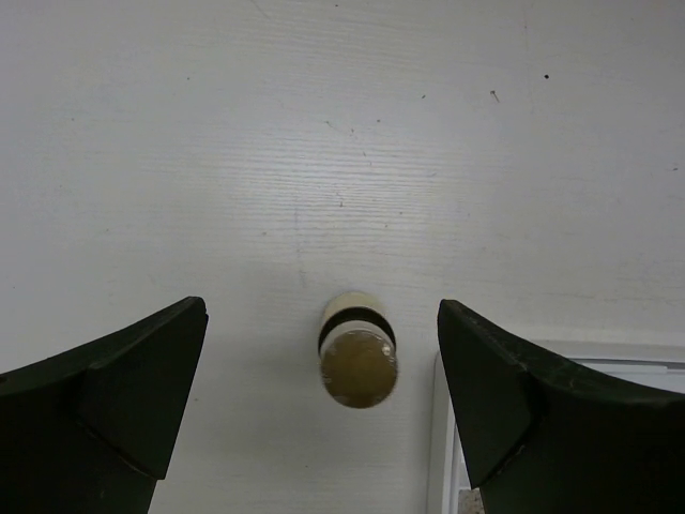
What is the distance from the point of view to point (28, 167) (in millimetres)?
287

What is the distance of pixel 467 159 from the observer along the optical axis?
12.07 inches

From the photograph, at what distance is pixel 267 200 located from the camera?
0.973ft

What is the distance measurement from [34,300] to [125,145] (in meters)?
0.123

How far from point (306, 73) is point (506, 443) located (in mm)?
280

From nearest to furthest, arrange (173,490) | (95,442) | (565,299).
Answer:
(95,442) → (173,490) → (565,299)

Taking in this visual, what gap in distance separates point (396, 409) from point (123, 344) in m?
0.237

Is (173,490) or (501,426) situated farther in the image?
(173,490)

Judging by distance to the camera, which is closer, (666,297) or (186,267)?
(186,267)

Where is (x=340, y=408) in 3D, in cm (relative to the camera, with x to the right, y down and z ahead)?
(0.5, 10.4, 29.6)

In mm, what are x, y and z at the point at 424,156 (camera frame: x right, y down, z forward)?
(65, -76, 305)

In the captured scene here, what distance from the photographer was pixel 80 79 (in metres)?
0.291

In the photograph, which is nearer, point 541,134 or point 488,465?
point 488,465

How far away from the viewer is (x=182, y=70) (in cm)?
29.5

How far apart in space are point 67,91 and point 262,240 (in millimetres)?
171

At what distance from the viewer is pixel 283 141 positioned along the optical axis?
29.8cm

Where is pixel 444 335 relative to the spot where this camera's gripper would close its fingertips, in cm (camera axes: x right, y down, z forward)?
(4.2, 0.8, -1.0)

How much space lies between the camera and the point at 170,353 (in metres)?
0.121

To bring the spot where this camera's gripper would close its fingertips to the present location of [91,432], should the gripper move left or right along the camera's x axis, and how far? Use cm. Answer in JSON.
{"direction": "left", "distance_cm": 4.3}

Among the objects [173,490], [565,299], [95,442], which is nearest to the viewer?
[95,442]

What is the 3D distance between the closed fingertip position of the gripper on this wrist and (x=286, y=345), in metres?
0.154

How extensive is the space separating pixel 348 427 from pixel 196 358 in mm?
183

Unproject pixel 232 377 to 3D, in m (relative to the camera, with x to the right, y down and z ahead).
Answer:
(-0.071, 0.081, 0.292)

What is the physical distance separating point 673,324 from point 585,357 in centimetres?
10.9

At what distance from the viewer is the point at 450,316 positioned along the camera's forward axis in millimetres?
133

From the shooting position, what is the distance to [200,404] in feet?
0.951

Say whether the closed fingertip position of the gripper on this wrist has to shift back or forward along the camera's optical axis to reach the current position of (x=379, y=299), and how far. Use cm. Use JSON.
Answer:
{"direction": "forward", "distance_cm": 15.0}
